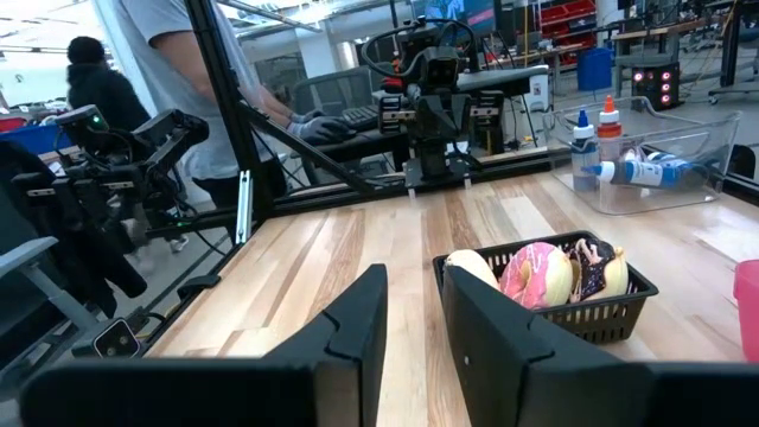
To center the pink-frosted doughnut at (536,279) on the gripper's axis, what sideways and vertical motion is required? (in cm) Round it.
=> Shift 12 cm to the right and 10 cm down.
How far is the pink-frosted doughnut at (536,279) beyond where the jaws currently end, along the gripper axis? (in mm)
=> Roughly 179 mm.
